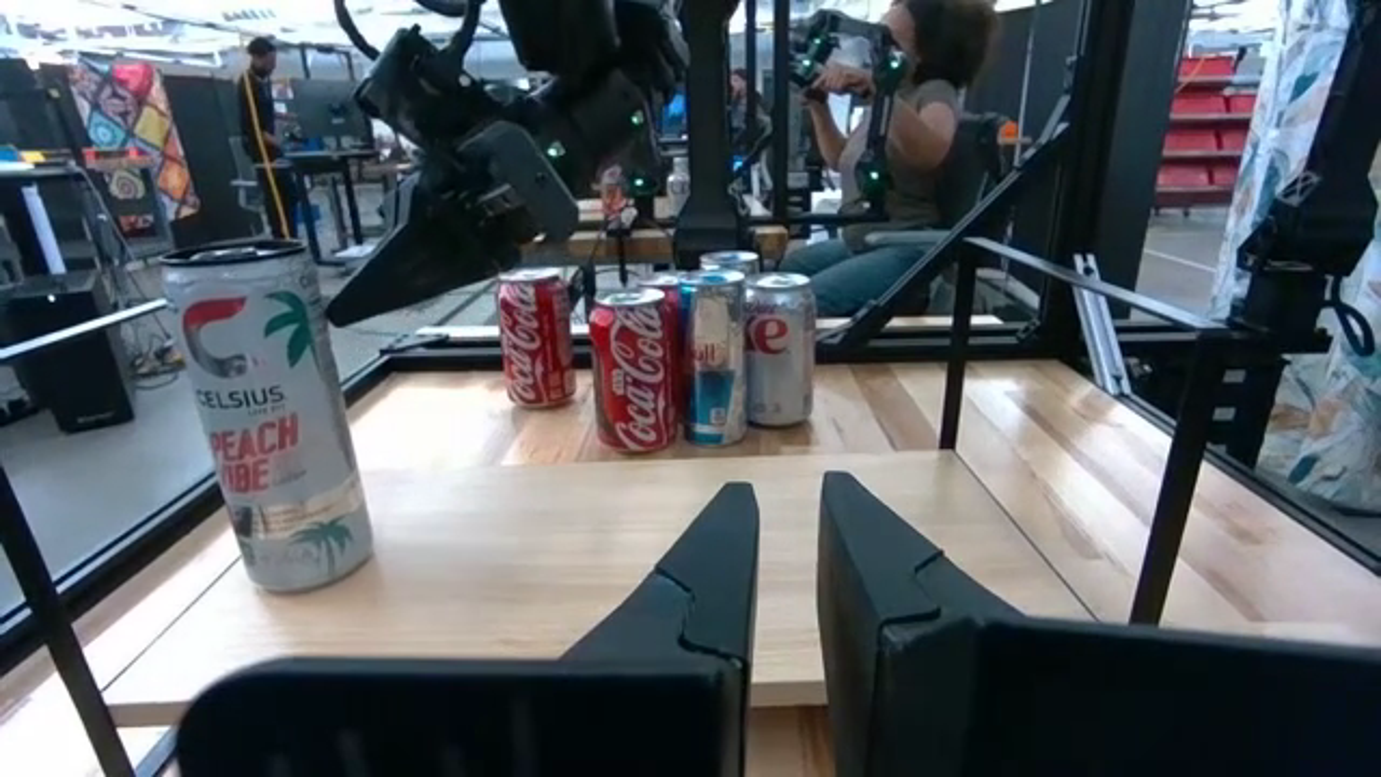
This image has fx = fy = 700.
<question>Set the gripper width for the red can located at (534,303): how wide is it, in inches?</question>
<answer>2.5 in</answer>
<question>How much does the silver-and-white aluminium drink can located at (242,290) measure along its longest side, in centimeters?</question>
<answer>16.4 cm</answer>
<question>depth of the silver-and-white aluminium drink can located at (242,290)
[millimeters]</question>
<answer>293 mm</answer>
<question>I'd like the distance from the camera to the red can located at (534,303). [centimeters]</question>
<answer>62.4 cm</answer>
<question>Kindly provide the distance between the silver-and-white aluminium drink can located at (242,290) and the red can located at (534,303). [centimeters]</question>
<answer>33.6 cm</answer>
